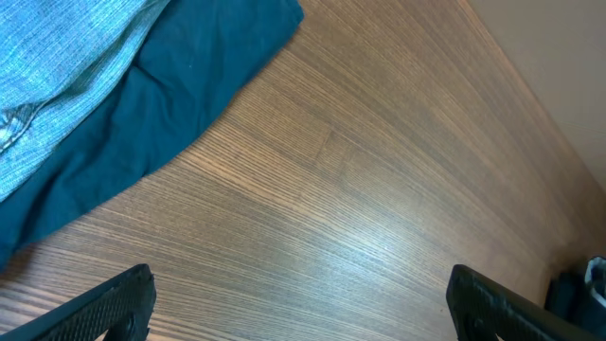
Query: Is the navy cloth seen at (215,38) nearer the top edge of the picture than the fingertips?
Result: Yes.
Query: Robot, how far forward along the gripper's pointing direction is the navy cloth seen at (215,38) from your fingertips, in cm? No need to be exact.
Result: The axial distance from the jaws to the navy cloth seen at (215,38) is 19 cm.
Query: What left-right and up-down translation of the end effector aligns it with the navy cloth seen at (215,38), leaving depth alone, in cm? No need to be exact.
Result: To line the gripper up with the navy cloth seen at (215,38), it should move 7 cm to the left and 6 cm up.
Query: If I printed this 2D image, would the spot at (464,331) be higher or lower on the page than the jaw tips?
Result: The spot at (464,331) is lower in the 2D image.
